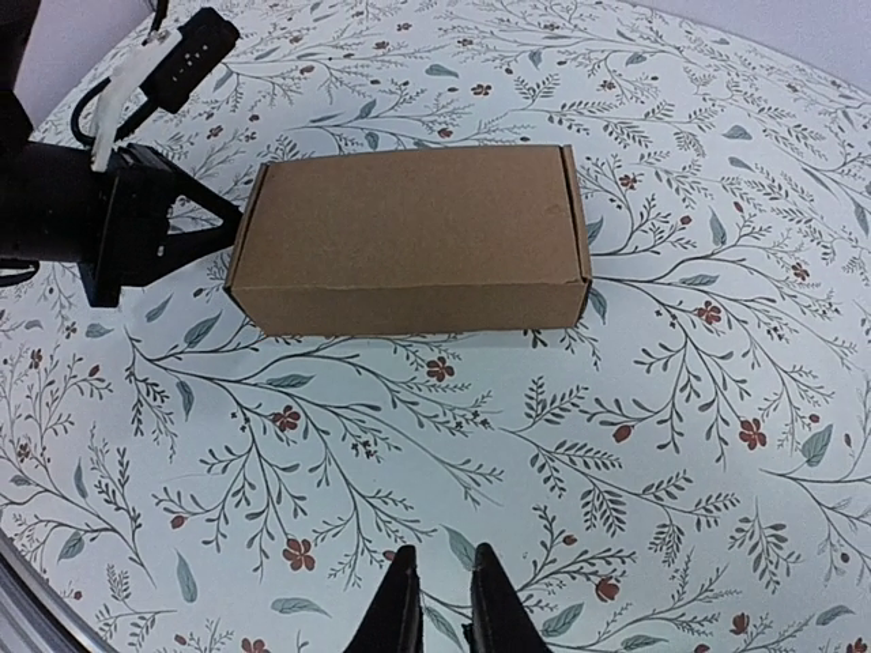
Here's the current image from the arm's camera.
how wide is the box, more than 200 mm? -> No
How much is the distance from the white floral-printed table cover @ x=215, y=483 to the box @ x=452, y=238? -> 184 mm
